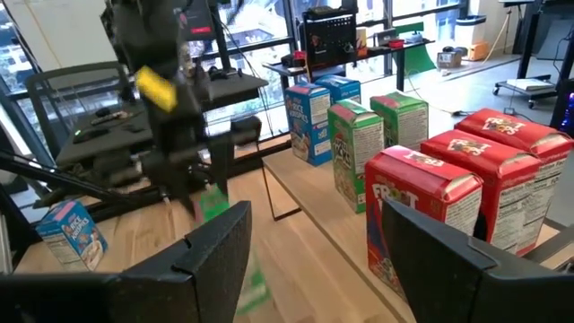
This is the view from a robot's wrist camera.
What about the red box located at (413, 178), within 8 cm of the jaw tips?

No.

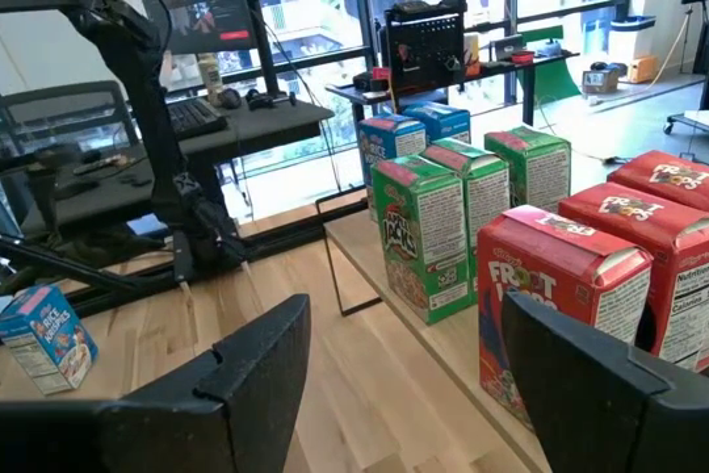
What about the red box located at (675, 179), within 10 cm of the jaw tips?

No.

